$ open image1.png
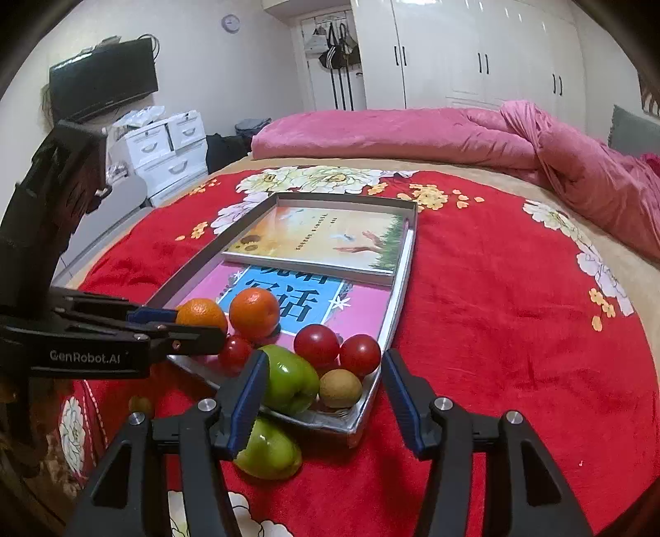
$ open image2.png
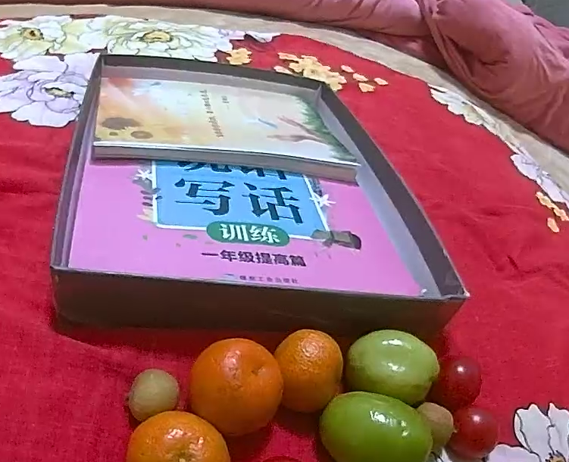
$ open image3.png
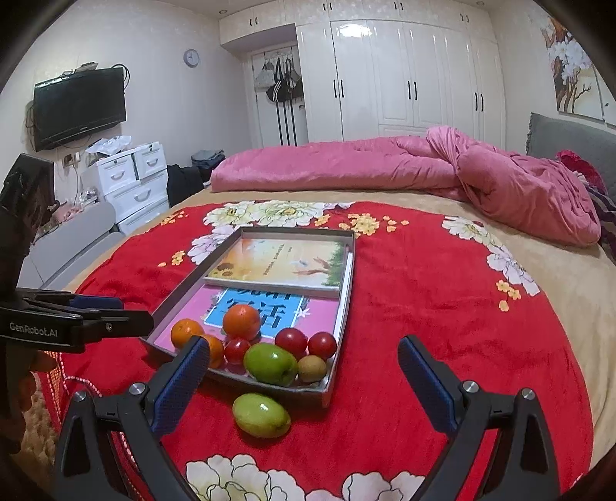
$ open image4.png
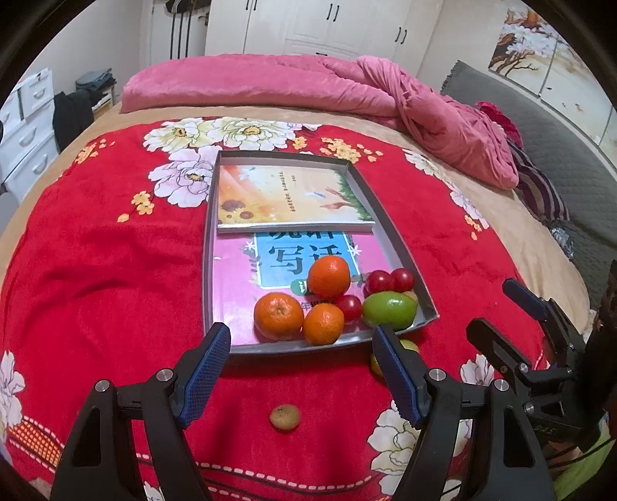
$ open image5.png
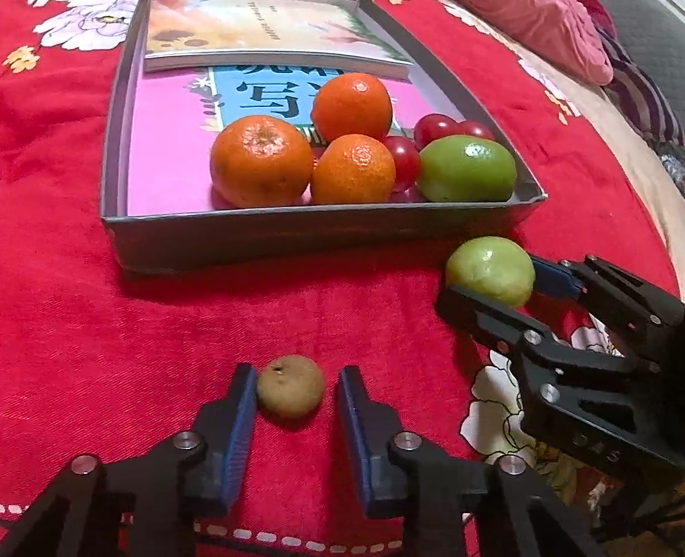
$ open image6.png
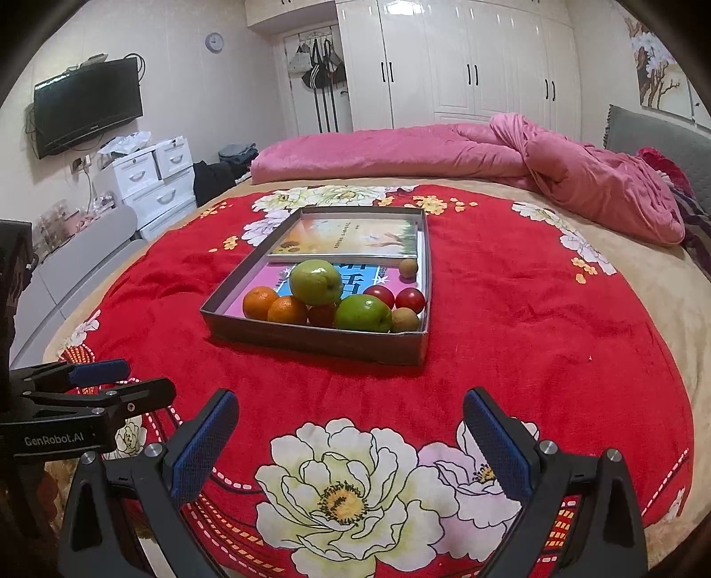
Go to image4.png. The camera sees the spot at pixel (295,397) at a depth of 17.8cm.
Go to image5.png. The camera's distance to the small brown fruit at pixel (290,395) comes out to 10.6cm.
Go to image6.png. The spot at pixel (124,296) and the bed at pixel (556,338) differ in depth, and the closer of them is the bed at pixel (556,338).
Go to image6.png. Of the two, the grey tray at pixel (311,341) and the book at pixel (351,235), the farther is the book.
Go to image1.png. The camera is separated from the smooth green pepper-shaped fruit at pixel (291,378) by 12.9cm.
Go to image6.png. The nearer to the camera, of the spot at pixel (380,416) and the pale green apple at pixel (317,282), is the spot at pixel (380,416).
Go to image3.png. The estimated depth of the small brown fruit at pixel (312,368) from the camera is 19.4cm.
